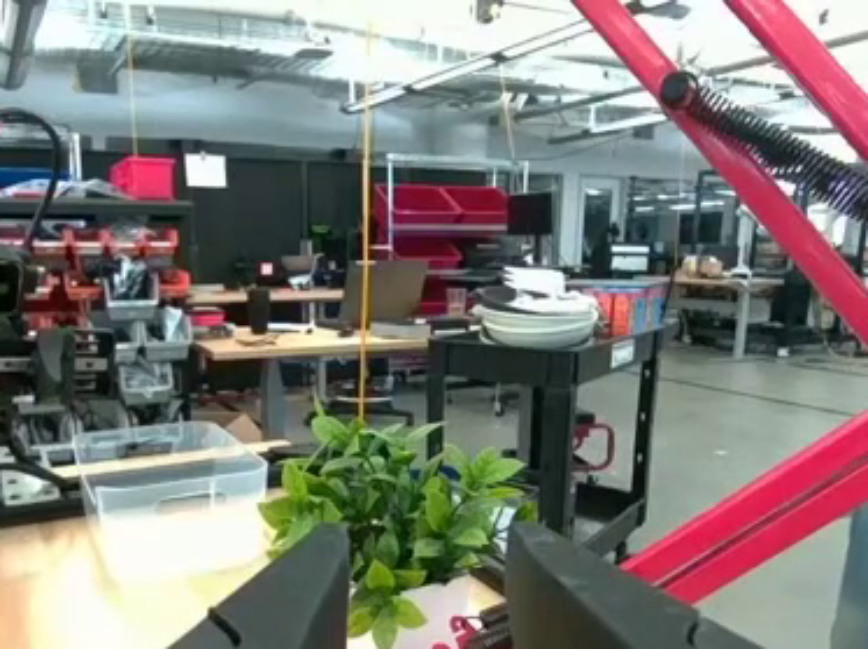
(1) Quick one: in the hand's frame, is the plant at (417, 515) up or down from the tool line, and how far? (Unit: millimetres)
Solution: 130 mm down
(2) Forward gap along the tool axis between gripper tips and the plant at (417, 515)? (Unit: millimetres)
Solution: 261 mm
